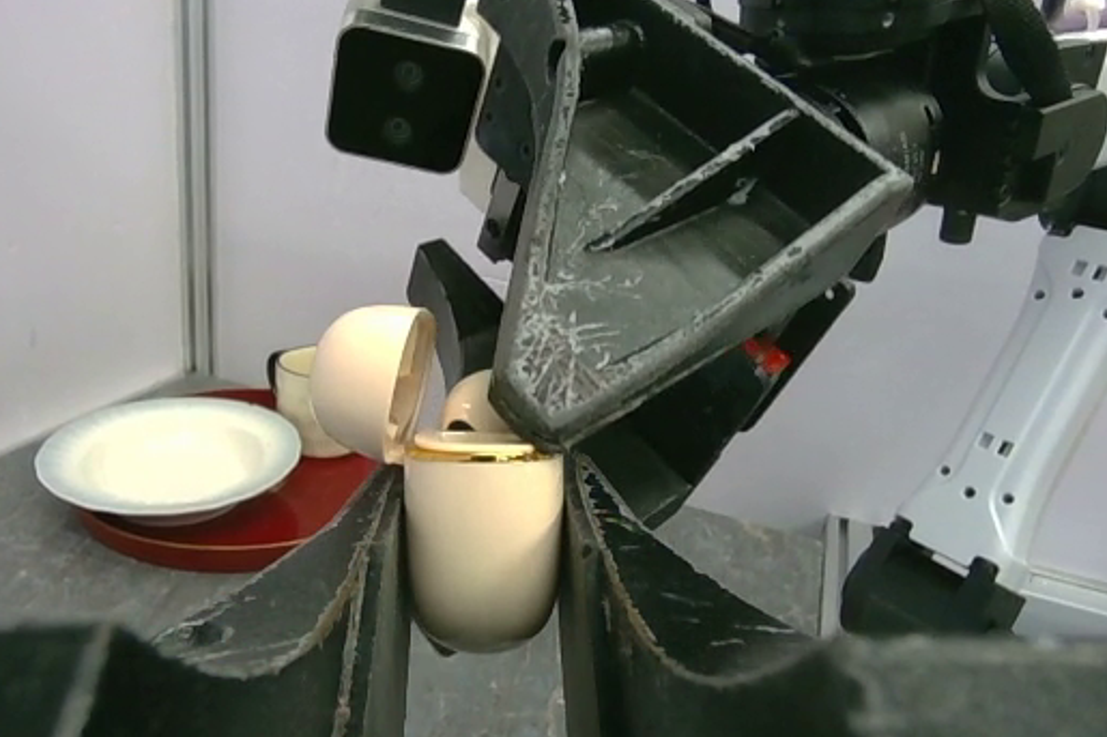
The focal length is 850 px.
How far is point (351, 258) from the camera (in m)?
0.907
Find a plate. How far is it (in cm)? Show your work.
Location: (160, 463)
Edge pixels: (35, 460), (297, 460)
Size in the image = 297 - 35 = 262 px
True size ≈ 20.4 cm
Distance from the camera = focal length * true size / size in the image = 850 * 20.4 / 262 = 66.2 cm
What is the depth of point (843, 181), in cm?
14.7
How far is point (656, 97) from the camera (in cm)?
16.8
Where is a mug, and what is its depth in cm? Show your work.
Location: (289, 366)
Edge pixels: (286, 350), (321, 456)
Size in the image = sqrt((321 - 286)^2 + (456 - 350)^2) = 112 px
True size ≈ 10.6 cm
Distance from the camera = focal length * true size / size in the image = 850 * 10.6 / 112 = 80.4 cm
